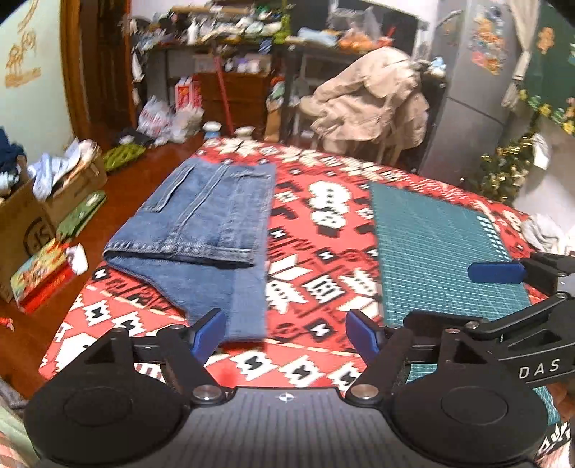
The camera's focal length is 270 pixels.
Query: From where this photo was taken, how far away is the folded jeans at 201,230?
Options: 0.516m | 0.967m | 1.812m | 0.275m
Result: 0.275m
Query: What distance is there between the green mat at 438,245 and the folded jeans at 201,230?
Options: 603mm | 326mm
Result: 326mm
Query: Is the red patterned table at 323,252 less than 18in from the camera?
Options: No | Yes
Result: Yes
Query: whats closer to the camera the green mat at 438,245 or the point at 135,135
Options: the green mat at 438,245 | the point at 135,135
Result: the green mat at 438,245
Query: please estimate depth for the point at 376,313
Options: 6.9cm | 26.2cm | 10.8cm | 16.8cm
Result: 26.2cm
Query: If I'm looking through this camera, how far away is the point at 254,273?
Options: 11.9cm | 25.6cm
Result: 25.6cm
